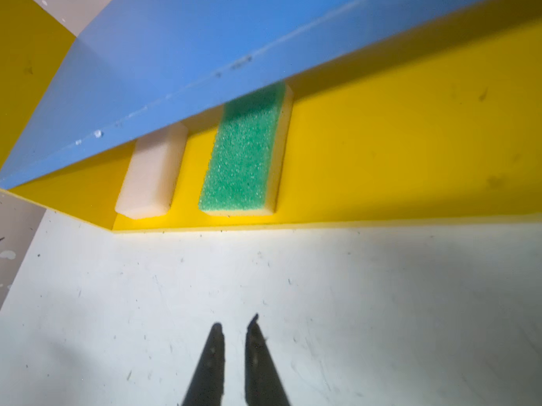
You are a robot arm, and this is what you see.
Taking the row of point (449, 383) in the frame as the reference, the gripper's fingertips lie above it.
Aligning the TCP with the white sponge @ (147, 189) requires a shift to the left.
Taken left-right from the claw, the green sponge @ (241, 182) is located 0.9 centimeters right.
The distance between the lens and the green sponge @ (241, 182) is 21.6 centimeters.
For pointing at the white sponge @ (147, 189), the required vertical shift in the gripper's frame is down.
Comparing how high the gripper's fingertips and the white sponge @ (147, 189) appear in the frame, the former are lower.
